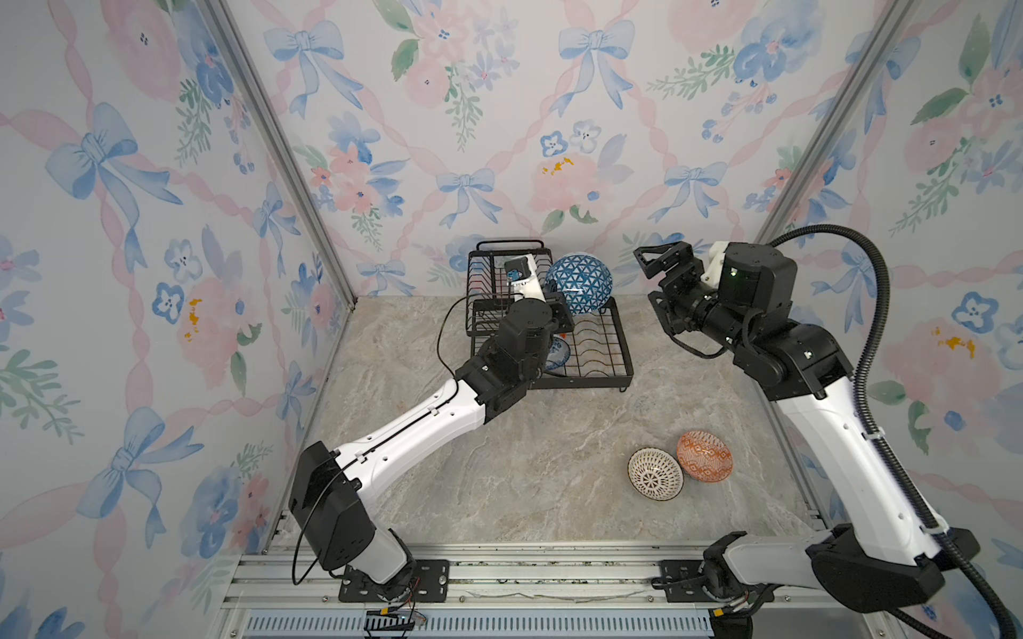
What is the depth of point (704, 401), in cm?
100.5
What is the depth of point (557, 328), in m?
0.649
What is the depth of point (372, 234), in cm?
108.6
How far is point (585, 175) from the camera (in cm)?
95.9
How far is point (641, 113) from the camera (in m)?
0.855
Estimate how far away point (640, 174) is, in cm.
96.2
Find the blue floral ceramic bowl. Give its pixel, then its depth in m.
(558, 353), 1.052 m
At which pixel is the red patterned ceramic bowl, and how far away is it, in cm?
(706, 457), 90.0 cm
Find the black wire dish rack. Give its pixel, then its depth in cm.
(599, 356), 108.6 cm
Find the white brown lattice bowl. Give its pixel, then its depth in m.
(653, 473), 0.875 m
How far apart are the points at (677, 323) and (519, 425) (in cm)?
50.6
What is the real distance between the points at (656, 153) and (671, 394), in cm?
58.6
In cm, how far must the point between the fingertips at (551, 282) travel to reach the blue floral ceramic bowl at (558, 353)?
37.2
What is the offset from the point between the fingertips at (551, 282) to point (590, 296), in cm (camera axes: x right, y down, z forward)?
7.0, 2.4, 0.6
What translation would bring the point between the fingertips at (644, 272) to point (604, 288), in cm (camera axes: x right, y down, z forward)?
-5.0, 1.7, 6.0
